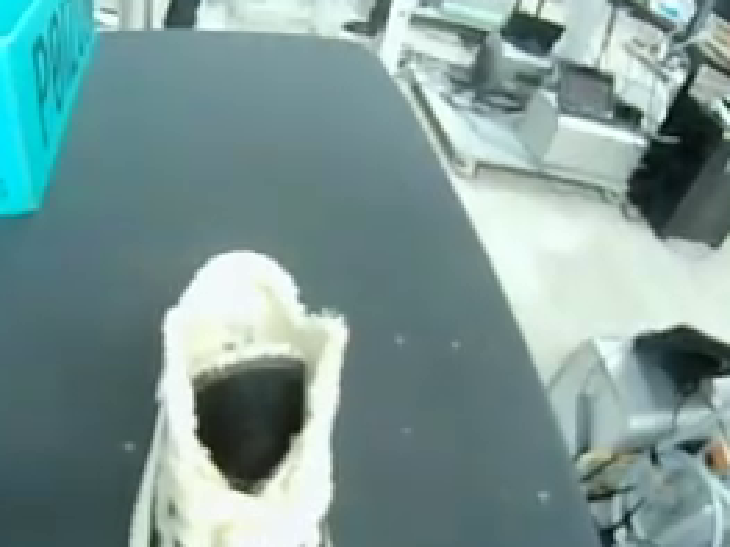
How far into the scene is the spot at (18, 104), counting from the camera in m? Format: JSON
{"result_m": 0.355}
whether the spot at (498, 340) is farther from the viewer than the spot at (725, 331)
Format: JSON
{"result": false}
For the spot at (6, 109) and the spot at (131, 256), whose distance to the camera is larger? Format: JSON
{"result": "spot at (131, 256)"}
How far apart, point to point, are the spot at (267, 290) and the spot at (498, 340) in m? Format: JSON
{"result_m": 0.194}
